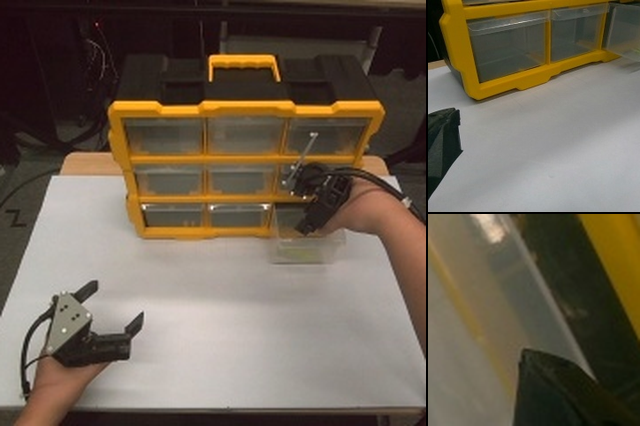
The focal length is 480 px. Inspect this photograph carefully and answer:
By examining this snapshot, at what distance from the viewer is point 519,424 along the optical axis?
4.16 inches

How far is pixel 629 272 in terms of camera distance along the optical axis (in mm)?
113

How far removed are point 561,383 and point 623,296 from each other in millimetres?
35

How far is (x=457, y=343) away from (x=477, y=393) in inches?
0.99

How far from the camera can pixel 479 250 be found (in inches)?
7.54

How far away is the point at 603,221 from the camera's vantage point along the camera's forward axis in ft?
0.367

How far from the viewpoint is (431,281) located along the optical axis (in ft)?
0.694

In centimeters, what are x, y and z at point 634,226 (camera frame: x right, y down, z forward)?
(1.9, -1.9, 11.0)

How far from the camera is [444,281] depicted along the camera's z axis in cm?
21.2

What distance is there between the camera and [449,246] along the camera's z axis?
204 millimetres

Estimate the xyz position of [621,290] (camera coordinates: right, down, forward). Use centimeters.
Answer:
(1.8, -0.6, 11.9)

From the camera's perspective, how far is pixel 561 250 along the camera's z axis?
214 millimetres

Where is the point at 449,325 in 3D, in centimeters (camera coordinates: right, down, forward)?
(-3.7, 0.2, 21.4)

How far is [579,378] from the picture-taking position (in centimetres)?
9.6
